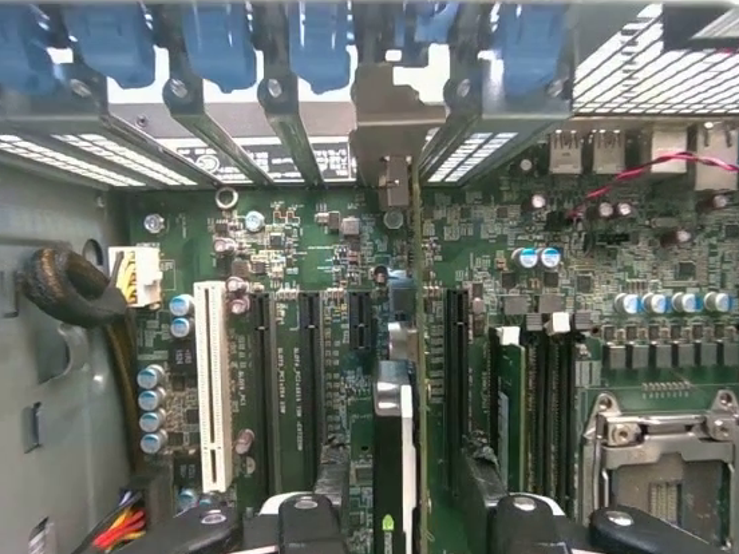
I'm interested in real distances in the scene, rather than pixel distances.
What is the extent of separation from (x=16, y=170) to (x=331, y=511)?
0.14m

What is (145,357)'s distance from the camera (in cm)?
22.3

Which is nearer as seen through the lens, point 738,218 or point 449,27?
point 449,27

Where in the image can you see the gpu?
(395, 474)

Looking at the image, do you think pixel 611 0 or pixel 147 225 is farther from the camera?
pixel 147 225

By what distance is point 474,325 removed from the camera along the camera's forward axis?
227 millimetres

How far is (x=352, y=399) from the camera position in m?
0.23

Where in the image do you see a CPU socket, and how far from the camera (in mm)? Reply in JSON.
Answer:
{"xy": [662, 466], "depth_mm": 228}

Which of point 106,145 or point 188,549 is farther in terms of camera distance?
point 106,145

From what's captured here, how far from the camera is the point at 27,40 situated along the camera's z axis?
102mm

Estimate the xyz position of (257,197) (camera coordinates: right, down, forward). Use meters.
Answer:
(-0.047, -0.033, 0.224)

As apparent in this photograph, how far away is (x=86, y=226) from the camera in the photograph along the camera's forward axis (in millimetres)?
201

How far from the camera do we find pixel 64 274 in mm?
161

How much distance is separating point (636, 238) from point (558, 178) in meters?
0.04

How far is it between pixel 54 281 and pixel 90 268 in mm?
27

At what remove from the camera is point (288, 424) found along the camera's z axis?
0.739 feet

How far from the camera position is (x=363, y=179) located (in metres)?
0.21

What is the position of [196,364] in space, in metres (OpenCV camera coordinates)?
(-0.073, 0.037, 0.222)

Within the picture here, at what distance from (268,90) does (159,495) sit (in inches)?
6.74
